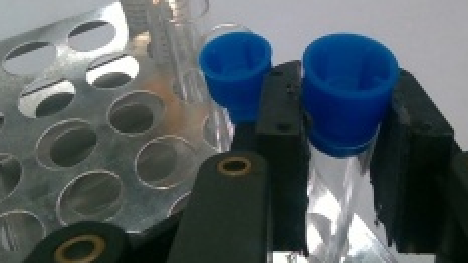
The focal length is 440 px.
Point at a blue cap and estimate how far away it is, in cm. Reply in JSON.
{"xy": [350, 65], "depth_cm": 9.7}
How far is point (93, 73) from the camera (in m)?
0.161
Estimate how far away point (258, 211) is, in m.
0.063
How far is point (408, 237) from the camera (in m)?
0.084
